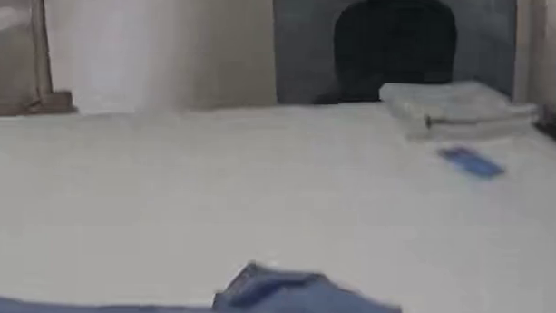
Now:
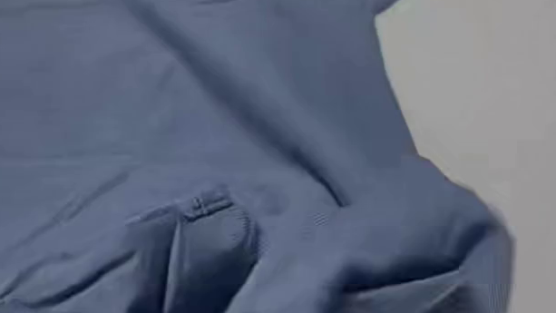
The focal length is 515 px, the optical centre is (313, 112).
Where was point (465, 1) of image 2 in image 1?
out of view
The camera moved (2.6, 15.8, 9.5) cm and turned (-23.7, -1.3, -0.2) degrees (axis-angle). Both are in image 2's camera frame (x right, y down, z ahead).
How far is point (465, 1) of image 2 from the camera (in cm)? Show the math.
In image 1: out of view, so can't triangulate
Estimated depth ~ 32.9 cm
